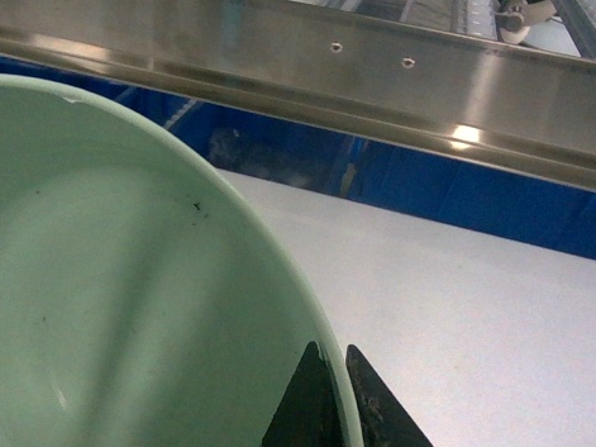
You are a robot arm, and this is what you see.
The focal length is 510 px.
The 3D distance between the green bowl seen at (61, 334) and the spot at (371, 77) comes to 33.6 cm.
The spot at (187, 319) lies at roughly 11.6 cm from the camera.
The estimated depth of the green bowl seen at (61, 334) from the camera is 12.4 cm.
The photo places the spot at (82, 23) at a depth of 44.1 cm.
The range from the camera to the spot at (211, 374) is 11.5 cm.
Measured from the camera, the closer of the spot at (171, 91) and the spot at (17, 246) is the spot at (17, 246).
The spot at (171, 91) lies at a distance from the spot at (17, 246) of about 35.5 cm.
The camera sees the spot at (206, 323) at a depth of 11.4 cm.
